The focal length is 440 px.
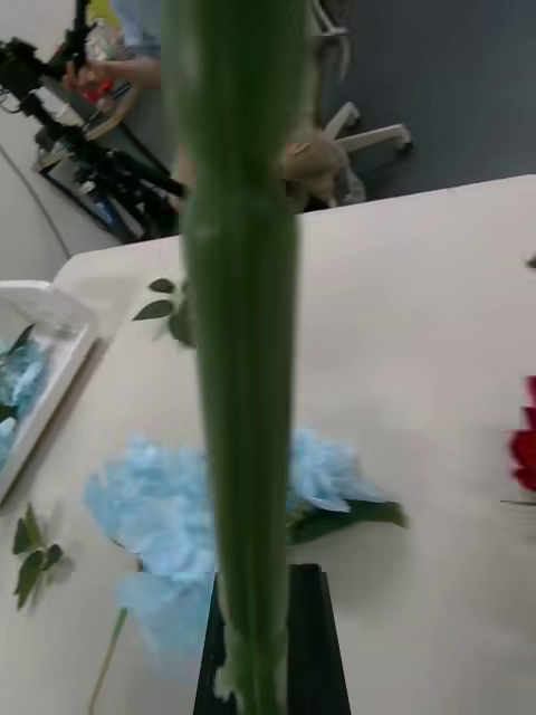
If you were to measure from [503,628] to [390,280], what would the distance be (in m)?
0.285

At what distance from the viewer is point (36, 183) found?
216.9cm

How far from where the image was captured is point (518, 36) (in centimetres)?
168.5

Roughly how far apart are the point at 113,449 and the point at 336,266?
0.350 m

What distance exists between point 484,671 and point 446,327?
0.763ft

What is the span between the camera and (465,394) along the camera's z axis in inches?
12.68

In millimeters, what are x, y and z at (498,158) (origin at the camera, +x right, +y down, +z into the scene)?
(795, -676, 1461)

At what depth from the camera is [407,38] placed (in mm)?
2142

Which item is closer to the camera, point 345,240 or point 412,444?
point 412,444

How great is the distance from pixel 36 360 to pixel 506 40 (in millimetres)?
2081

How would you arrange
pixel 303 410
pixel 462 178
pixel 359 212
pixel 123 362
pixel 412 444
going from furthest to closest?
pixel 462 178
pixel 123 362
pixel 359 212
pixel 303 410
pixel 412 444

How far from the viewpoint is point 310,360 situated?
42.8 cm

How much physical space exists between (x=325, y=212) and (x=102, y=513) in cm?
40.5

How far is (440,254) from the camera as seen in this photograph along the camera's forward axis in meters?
0.396

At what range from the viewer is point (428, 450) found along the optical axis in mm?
318

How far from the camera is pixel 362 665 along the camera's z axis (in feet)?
0.909

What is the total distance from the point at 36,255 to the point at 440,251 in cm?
226.8

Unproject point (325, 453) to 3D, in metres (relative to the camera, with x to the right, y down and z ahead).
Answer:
(0.044, 0.066, 0.308)

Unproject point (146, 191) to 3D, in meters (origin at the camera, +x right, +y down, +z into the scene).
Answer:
(-0.290, -0.422, 1.101)

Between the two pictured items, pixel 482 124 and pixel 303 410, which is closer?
pixel 303 410

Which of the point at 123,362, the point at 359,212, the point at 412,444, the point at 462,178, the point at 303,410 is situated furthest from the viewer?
the point at 462,178

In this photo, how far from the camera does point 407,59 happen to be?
2.058 meters
